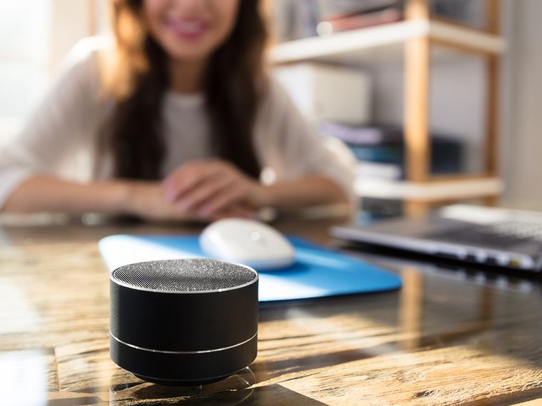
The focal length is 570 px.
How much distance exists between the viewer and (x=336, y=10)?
1966 mm

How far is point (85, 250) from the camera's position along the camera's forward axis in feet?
1.99

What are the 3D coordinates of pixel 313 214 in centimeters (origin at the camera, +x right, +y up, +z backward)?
(8, -2, -105)

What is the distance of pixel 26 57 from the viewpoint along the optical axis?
2.50 meters

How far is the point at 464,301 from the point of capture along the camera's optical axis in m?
0.45

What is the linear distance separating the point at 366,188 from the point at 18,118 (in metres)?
1.67

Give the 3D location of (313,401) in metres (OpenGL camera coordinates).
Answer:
(0.02, -0.09, -0.25)

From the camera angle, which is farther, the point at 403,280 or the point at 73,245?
the point at 73,245

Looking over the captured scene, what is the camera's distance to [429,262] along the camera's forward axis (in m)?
0.60

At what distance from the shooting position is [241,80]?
1.36m

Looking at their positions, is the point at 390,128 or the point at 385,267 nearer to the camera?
the point at 385,267

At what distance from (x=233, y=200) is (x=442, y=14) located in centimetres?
122

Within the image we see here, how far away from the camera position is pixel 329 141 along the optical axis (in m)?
1.51

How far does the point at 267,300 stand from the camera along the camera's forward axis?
0.39 m

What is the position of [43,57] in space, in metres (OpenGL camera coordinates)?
(-1.05, 0.67, -2.55)

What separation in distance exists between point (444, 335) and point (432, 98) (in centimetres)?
183

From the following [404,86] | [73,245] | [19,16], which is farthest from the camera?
[19,16]

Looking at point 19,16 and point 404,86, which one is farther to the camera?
point 19,16

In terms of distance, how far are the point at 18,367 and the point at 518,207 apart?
105 centimetres

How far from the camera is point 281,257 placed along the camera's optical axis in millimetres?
482

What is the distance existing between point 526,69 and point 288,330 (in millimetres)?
1788

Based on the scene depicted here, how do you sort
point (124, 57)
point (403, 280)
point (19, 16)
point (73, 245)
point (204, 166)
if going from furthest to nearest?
point (19, 16) > point (124, 57) > point (204, 166) > point (73, 245) > point (403, 280)

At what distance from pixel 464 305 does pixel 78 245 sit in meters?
0.41
